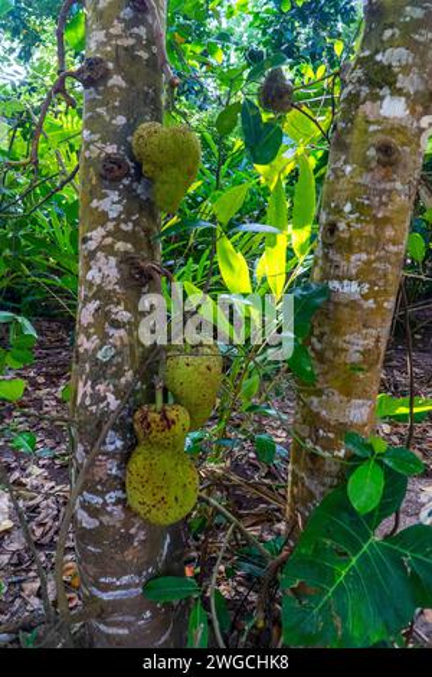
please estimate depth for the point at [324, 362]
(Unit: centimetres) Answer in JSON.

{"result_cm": 202.5}

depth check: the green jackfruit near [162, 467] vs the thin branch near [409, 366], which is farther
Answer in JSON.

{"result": "thin branch"}

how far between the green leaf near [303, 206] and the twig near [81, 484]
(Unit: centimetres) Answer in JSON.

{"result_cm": 104.8}

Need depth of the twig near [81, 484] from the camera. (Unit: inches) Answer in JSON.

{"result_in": 73.5}

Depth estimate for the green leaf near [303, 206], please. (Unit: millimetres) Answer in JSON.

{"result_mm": 2234}

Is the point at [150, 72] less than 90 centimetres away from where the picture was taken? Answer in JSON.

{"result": false}

